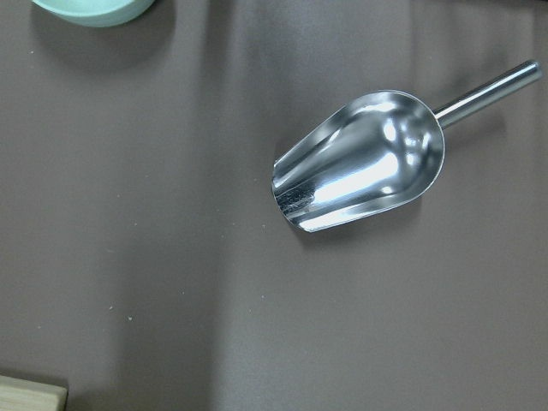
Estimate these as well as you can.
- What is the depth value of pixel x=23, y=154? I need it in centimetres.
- 35.8 centimetres
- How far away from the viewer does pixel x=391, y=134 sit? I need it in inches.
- 13.3 inches
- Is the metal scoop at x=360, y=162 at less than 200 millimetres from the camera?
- nope
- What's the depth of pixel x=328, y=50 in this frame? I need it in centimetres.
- 37.3 centimetres
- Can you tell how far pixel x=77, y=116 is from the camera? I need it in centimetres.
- 36.2 centimetres
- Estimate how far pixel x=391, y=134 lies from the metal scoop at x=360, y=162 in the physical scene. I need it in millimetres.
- 36 millimetres
